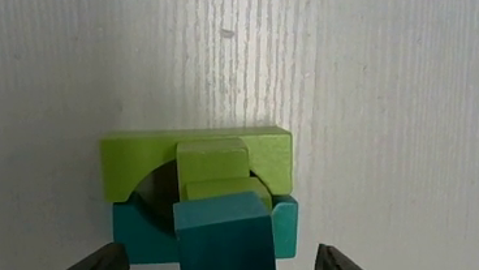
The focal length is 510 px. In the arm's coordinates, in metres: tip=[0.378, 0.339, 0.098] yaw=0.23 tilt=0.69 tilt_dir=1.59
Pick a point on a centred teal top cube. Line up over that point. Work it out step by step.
Centred teal top cube: pixel (227, 251)
Spot straight below the gripper: (220, 256)
Offset right in the image ≈ 0.000 m
Offset up in the image ≈ 0.005 m
Image right, in the arm's axes = (cos(yaw), sin(yaw)) = (cos(0.23), sin(0.23)) = (0.974, 0.228)
Image up, in the arm's axes = (-sin(yaw), cos(yaw)) = (-0.228, 0.974)
Move = offset right * image right + offset up * image up = 0.000 * (0.974, 0.228) + 0.005 * (-0.228, 0.974) = (-0.001, 0.005) m
Target = tip + move = (0.378, 0.339) + (-0.001, 0.005) = (0.377, 0.344) m
Length of the move = sqrt((-0.001)^2 + 0.005^2) = 0.005 m
Lined up to begin with (within 0.02 m)? 0.005 < 0.02, so yes
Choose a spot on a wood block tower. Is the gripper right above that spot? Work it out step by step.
Wood block tower: pixel (203, 221)
Spot straight below the gripper: (220, 256)
Offset right in the image ≈ -0.006 m
Offset up in the image ≈ 0.013 m
Image right, in the arm's axes = (cos(yaw), sin(yaw)) = (cos(0.23), sin(0.23)) = (0.974, 0.228)
Image up, in the arm's axes = (-sin(yaw), cos(yaw)) = (-0.228, 0.974)
Move = offset right * image right + offset up * image up = -0.006 * (0.974, 0.228) + 0.013 * (-0.228, 0.974) = (-0.009, 0.011) m
Target = tip + move = (0.378, 0.339) + (-0.009, 0.011) = (0.369, 0.350) m
Length of the move = sqrt((-0.009)^2 + 0.011^2) = 0.014 m
Lined up (within 0.02 m)? 0.014 < 0.02, so yes
